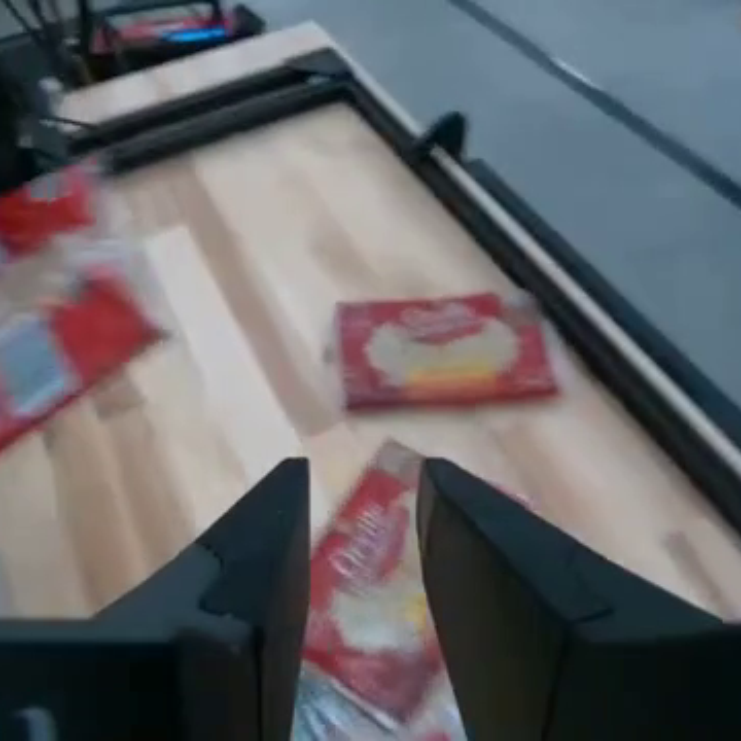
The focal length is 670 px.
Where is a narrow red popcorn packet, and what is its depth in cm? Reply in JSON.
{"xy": [433, 350], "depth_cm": 52.7}
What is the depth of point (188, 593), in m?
0.06
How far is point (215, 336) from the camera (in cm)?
56.8
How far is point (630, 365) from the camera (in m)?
0.51
